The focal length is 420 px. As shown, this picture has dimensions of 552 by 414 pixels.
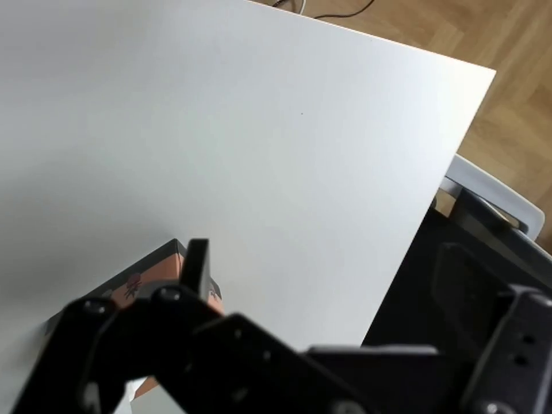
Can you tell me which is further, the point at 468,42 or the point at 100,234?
the point at 468,42

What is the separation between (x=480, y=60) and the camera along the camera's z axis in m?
1.502

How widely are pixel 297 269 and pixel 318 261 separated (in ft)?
0.123

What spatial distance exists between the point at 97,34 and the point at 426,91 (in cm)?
43.5

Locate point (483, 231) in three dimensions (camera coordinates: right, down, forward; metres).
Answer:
(0.426, 0.050, 0.903)

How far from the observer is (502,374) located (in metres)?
0.081

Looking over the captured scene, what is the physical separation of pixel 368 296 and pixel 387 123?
0.321 metres

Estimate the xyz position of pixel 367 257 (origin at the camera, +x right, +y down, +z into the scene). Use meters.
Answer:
(0.153, 0.086, 0.725)

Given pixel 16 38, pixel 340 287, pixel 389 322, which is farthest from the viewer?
pixel 389 322

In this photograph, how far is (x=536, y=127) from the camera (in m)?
1.685

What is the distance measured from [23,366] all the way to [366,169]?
0.623 meters

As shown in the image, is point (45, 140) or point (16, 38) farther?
point (45, 140)

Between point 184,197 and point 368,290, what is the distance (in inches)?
14.87

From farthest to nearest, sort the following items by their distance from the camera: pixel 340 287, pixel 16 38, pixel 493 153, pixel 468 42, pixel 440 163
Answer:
pixel 493 153 > pixel 468 42 > pixel 340 287 > pixel 440 163 > pixel 16 38

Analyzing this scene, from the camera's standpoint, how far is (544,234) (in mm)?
1976

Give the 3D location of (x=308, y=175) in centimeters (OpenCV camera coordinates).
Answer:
(4.6, -4.6, 61.9)

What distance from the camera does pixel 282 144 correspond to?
0.585m

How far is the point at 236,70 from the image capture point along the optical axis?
52.2 cm

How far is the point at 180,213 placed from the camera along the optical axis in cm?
59.4

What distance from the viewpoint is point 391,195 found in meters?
0.675

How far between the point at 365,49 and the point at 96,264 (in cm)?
47.5

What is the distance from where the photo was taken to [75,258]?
22.96 inches
